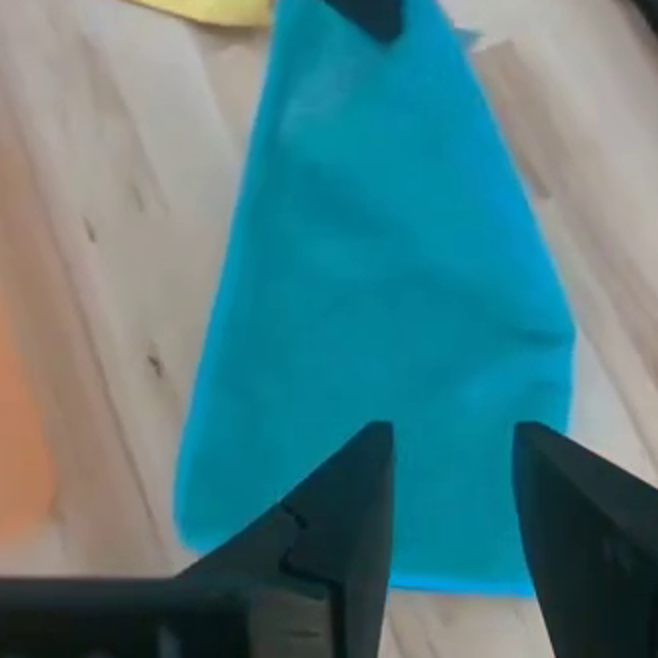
How far left or right should I steer the arm to line up with the teal towel near (393, 319)? Don't use digits.
One centimetre left

What's the sideways correction so the jaws line up with the yellow towel near (227, 1)? Don't use digits.
Ten centimetres left

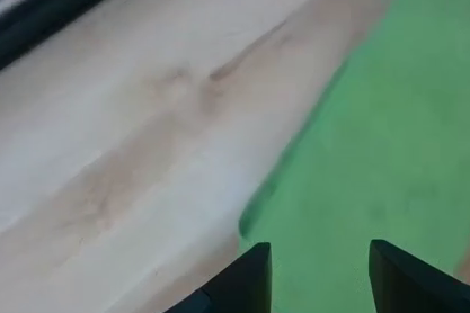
How far left or right should I steer the arm to line up with the green towel near (392, 167)? Don't use digits.
Seven centimetres right

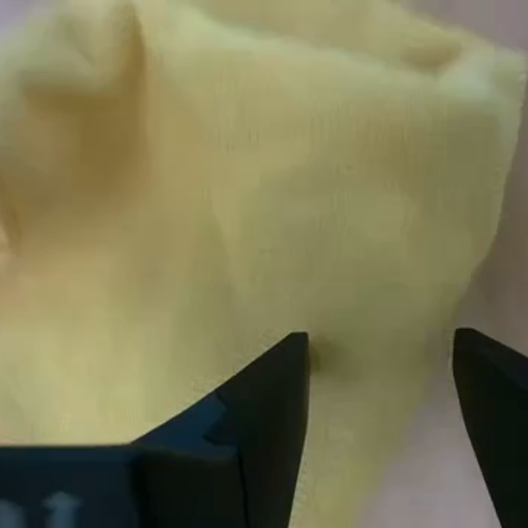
How far left or right should I steer the arm to line up with the bright yellow microfiber towel near (228, 159)? Don't use digits.
Four centimetres left

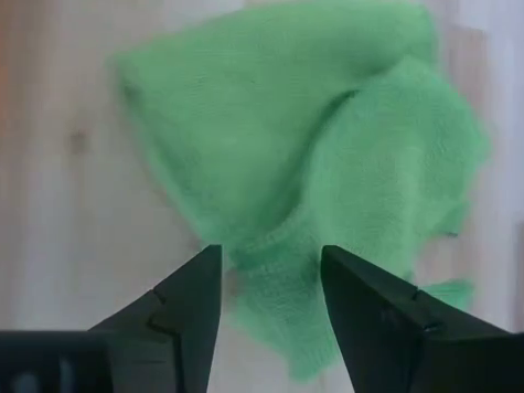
How far left or right should I steer the arm to line up with the green towel near (311, 137)? Don't use digits.
Two centimetres right

